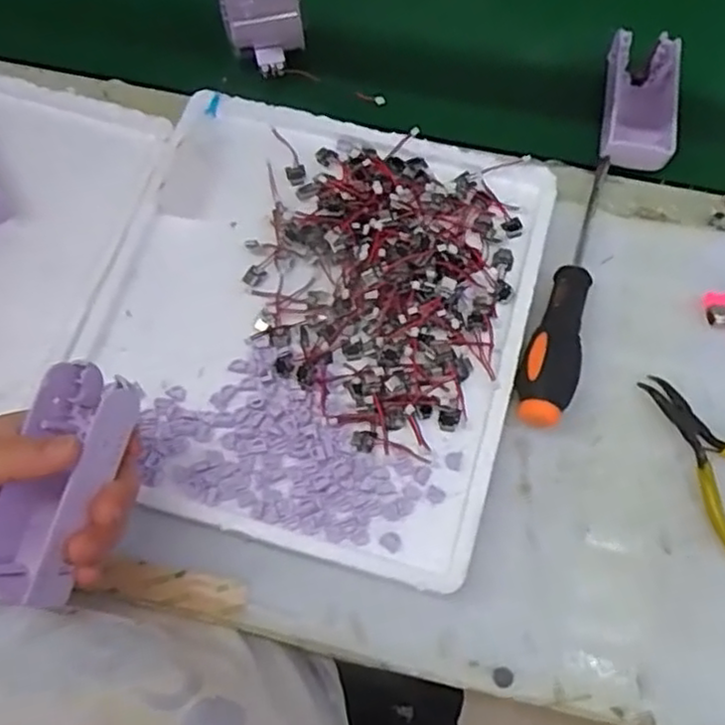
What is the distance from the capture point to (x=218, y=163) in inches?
18.24

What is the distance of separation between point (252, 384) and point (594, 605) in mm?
228

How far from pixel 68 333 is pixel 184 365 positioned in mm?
76

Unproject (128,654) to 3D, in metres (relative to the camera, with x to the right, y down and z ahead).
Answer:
(-0.091, 0.113, 0.274)

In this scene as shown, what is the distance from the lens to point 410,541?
0.390m

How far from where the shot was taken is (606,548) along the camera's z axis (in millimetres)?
398

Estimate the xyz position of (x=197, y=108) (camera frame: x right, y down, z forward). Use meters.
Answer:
(-0.112, -0.172, 0.478)

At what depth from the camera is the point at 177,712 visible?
0.261 meters

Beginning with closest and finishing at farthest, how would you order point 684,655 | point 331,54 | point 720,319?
point 684,655 < point 720,319 < point 331,54

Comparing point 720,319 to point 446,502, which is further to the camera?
point 720,319

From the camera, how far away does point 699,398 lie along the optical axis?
429mm

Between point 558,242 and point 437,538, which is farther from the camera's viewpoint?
point 558,242

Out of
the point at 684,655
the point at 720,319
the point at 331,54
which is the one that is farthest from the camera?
the point at 331,54

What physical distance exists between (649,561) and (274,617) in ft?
0.691

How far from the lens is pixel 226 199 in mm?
458

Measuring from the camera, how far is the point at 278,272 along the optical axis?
442 millimetres

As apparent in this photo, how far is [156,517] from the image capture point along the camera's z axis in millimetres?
399

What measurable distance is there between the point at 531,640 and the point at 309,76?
0.406 m

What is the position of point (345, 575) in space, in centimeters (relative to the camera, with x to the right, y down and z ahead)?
(-1.0, 12.0, 39.8)

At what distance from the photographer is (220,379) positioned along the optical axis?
1.376 ft

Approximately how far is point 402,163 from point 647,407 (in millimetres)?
220
